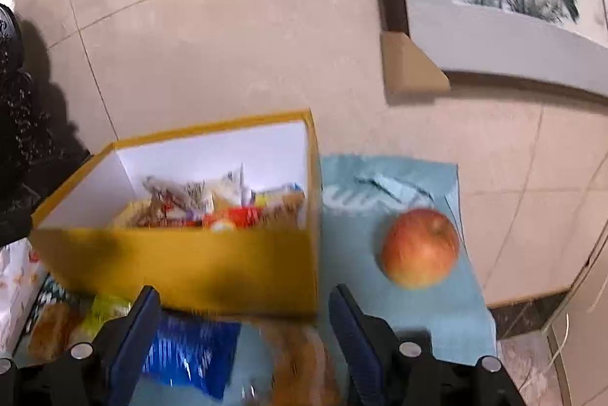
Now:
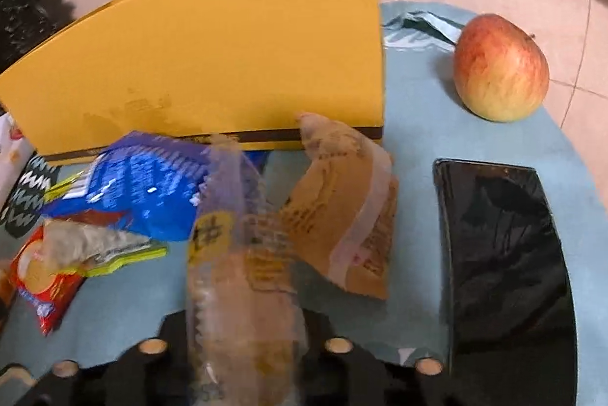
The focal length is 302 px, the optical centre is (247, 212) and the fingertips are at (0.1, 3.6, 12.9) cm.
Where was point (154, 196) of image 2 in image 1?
[173, 366]
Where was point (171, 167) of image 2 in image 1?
[184, 351]
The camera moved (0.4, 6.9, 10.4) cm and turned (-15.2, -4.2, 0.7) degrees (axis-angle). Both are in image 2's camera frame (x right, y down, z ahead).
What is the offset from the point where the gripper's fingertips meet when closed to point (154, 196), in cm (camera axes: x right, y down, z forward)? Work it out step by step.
In image 1: (173, 366)
Lens distortion: too large to triangulate
Depth ≈ 14.0 cm
Right of the camera = (x − centre x) × depth / focal length = (154 − 247) × 14.0 / 302 = -4.3 cm
Down from the camera = (y − centre y) × depth / focal length = (196 − 212) × 14.0 / 302 = -0.7 cm
From the fingertips = (right, down, depth) − fingertips = (-4.3, -0.7, 14.0) − (0.1, 3.6, 12.9) = (-4.4, -4.3, 1.1) cm
Between the fingers? no
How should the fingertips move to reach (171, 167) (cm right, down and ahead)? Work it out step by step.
In image 1: (184, 351)
Lens distortion: too large to triangulate
Depth ≈ 13.9 cm
Right of the camera = (x − centre x) × depth / focal length = (171 − 247) × 13.9 / 302 = -3.5 cm
Down from the camera = (y − centre y) × depth / focal length = (167 − 212) × 13.9 / 302 = -2.1 cm
From the fingertips = (right, down, depth) − fingertips = (-3.5, -2.1, 13.9) − (0.1, 3.6, 12.9) = (-3.6, -5.7, 1.0) cm
Between the fingers? no
